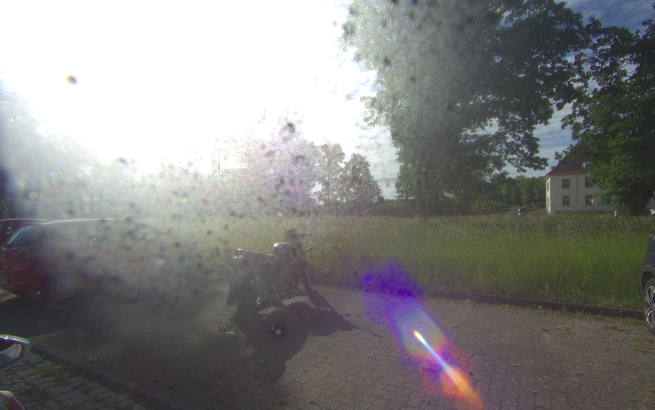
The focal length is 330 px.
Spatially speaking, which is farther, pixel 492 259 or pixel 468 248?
pixel 468 248

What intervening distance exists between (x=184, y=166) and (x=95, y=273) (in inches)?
2827

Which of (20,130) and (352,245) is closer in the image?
(352,245)

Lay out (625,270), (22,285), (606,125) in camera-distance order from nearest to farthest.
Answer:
1. (625,270)
2. (22,285)
3. (606,125)

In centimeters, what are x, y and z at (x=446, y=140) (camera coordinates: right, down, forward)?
(715, -408, 2026)

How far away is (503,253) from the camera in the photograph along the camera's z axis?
662 cm

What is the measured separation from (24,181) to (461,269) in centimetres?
6006

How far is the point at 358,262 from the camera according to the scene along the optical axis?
727 cm

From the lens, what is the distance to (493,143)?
25.7 meters

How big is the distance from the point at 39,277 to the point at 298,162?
52.4m

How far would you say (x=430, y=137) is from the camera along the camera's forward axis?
19.2 m

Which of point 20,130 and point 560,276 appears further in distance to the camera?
point 20,130

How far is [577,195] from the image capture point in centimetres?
7680

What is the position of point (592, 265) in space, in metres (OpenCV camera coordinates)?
(4.33, 0.85, 5.47)

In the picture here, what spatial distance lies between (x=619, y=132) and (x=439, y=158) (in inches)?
1341

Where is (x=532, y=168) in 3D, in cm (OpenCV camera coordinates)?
(1554, -309, 2549)

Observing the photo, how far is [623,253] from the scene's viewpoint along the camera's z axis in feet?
18.8

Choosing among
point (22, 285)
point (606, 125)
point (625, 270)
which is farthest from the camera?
point (606, 125)

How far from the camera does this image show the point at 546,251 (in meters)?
6.52

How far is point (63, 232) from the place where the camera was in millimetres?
6221

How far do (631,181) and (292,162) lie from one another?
157 ft

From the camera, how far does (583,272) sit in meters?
5.75

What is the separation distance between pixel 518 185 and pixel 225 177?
44.4 metres
